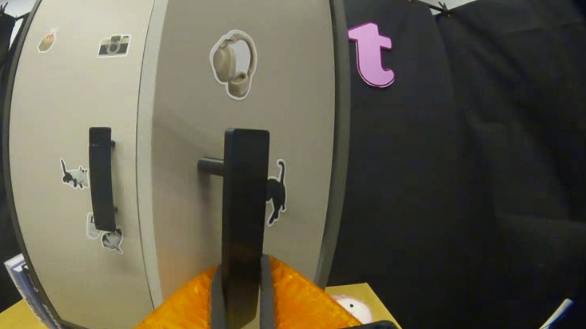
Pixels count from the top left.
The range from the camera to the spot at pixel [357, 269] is 41.0 cm.
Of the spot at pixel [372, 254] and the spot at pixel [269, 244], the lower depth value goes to the spot at pixel [269, 244].
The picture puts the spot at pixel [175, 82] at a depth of 9.9 cm.
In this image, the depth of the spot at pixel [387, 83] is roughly 37.6 cm.
